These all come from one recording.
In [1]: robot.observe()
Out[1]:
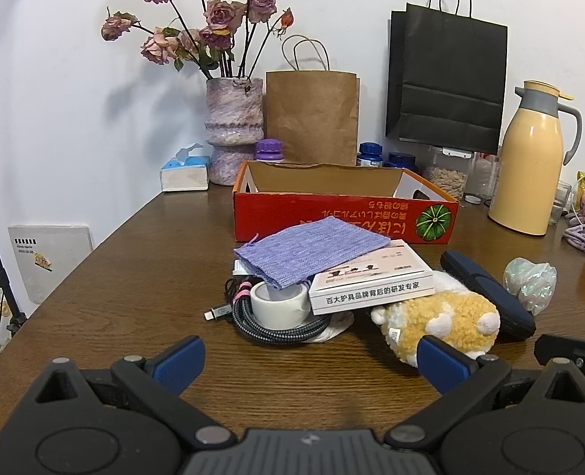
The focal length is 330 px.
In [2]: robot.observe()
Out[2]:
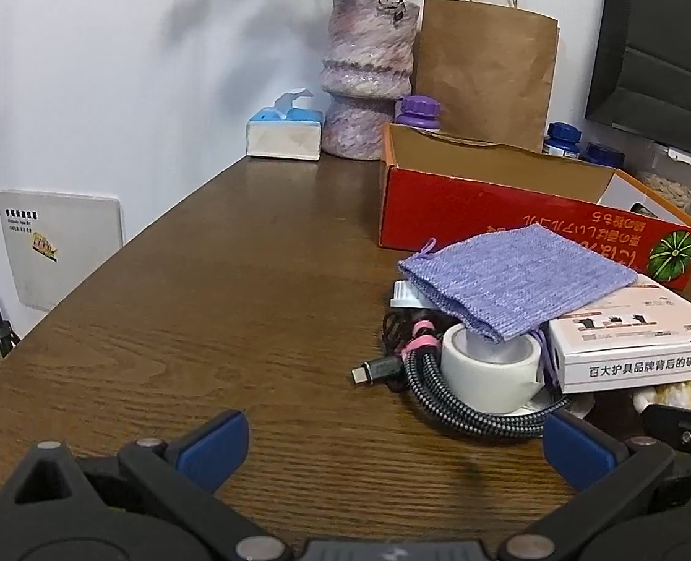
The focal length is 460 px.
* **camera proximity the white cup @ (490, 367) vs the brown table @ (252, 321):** the white cup
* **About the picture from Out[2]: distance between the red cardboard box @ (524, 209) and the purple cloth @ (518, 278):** 12 centimeters
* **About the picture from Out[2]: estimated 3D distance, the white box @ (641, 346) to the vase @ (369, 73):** 52 centimeters
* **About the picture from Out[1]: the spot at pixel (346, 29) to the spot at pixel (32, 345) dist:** 83 centimeters
